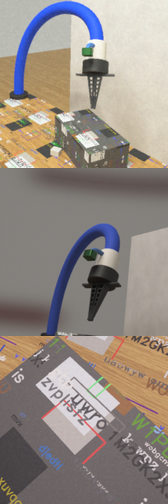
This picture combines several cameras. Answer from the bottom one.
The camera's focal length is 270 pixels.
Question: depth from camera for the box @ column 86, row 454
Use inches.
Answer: roughly 8.7 in

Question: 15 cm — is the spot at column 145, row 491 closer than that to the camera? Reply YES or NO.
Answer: NO

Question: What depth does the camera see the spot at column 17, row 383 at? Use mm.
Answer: roughly 250 mm

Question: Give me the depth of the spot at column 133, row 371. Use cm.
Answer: roughly 34.1 cm

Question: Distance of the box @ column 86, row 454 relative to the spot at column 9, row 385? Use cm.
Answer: roughly 9.6 cm

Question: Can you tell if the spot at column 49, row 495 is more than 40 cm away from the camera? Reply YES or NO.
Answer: NO

